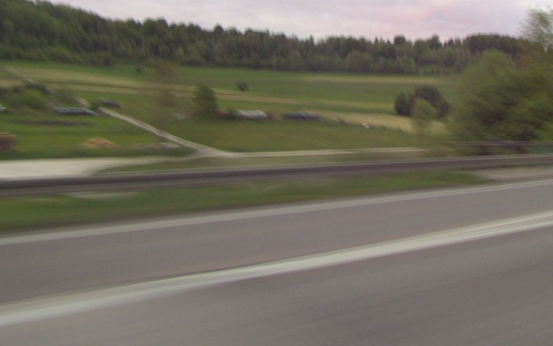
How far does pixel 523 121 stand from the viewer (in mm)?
44382

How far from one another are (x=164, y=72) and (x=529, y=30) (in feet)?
150

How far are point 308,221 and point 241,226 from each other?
1.11 metres

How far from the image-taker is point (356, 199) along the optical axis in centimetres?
1255

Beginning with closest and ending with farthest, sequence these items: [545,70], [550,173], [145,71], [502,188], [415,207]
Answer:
[415,207] < [502,188] < [550,173] < [545,70] < [145,71]

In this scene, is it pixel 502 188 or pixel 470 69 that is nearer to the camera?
pixel 502 188

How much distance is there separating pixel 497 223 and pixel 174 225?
5.31 meters

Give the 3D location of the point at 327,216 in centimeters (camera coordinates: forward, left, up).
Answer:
(1011, -94, -75)

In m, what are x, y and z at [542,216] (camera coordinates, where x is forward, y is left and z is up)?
(9.74, -4.82, -0.78)

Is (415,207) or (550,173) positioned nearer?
(415,207)

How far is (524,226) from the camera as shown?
347 inches

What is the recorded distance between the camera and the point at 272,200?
12279mm

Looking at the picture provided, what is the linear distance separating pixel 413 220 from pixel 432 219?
0.46m

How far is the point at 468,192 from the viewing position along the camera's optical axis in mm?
13976

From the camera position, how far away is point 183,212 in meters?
11.0

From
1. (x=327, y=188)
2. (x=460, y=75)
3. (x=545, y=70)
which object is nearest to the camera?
(x=327, y=188)

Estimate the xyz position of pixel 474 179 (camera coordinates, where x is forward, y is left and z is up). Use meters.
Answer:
(16.69, -6.10, -0.22)

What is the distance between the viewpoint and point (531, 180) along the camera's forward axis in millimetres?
17386

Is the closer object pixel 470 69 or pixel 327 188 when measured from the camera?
pixel 327 188

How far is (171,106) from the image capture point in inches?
3060

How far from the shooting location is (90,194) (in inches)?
432

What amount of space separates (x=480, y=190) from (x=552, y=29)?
2074 inches

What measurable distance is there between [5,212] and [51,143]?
79.4 metres
